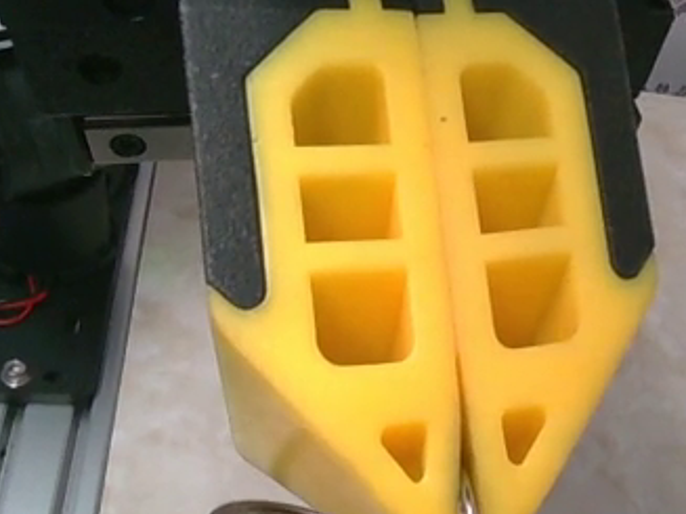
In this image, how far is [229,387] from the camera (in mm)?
96

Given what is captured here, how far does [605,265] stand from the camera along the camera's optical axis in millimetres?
91

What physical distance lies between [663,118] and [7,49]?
0.525m

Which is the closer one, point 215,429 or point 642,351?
point 215,429

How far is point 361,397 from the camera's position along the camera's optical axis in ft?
0.280

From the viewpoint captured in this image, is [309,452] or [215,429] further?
[215,429]

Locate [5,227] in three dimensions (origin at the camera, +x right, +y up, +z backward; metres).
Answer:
(-0.160, 0.013, -0.425)

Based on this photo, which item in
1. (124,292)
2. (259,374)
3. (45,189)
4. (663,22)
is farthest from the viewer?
(124,292)

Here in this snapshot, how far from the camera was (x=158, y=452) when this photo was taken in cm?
41.4

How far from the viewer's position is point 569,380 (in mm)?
88

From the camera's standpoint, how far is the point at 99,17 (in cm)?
12.3

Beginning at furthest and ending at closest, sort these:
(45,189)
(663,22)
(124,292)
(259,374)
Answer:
(124,292)
(45,189)
(663,22)
(259,374)

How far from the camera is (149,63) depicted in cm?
13.0

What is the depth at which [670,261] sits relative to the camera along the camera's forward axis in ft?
1.847

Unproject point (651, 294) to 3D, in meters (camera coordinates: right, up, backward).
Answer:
(0.035, -0.004, -0.091)

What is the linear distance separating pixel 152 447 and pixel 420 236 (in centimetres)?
35.2

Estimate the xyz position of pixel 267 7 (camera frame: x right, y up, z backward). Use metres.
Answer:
(-0.008, 0.028, -0.098)

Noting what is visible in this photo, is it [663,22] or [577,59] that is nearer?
[577,59]

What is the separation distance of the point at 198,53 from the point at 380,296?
3.4 centimetres

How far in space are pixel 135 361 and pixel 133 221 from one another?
10.5 cm

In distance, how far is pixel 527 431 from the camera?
0.089 metres

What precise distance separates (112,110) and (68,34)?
0.015 meters
